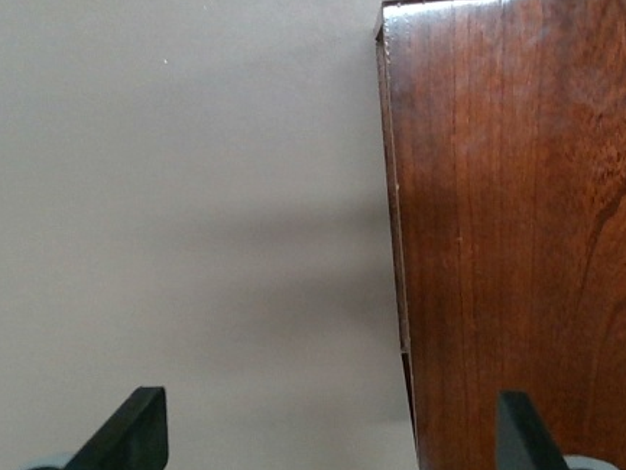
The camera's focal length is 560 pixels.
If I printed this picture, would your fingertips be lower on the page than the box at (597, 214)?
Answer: Yes.
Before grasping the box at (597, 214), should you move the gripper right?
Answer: Yes.
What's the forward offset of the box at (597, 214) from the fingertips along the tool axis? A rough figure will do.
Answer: 8 inches.
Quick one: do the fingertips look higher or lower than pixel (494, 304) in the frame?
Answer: Lower.
